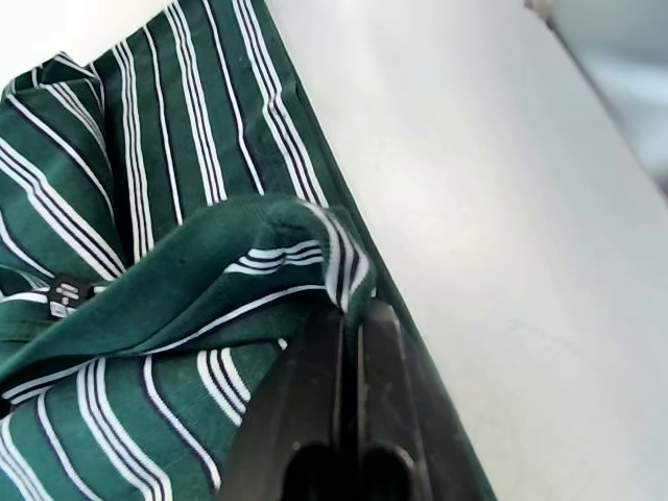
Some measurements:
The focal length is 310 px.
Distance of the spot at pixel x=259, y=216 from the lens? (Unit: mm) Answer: It's 83 mm away.
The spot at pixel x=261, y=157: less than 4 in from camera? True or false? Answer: false
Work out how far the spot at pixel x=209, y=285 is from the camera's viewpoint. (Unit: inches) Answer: Close to 3.6 in.
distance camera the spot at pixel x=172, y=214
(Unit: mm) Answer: Maybe 138 mm.
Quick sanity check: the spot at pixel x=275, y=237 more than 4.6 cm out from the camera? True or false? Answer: true
